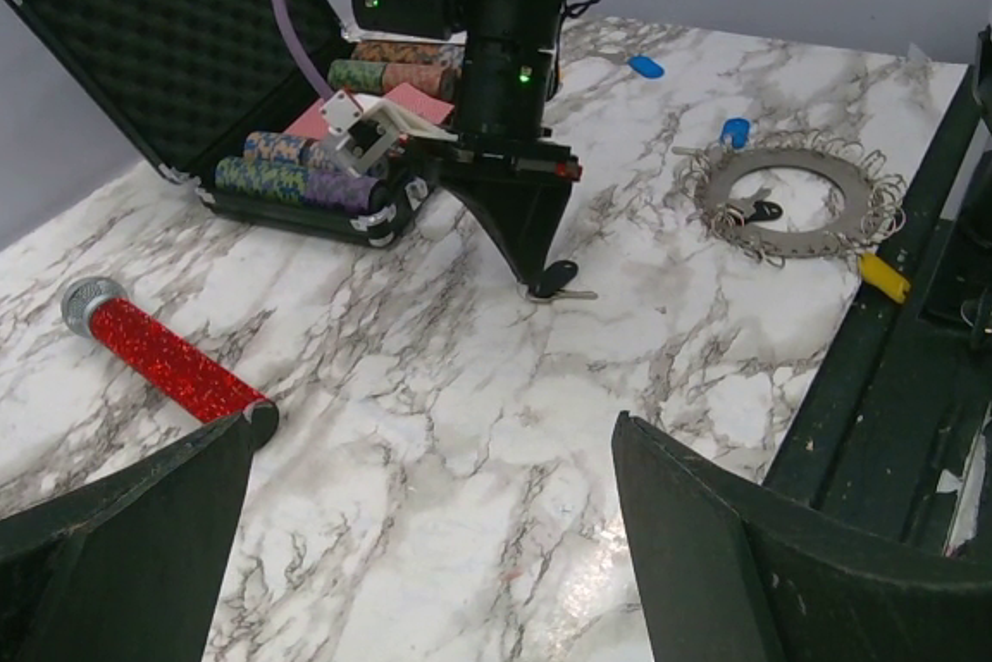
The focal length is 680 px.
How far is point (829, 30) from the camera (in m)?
0.71
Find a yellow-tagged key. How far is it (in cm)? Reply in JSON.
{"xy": [877, 271], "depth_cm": 47.0}
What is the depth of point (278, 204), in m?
0.59
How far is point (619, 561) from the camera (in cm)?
36.8
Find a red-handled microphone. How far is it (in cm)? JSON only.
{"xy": [97, 309], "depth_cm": 51.9}
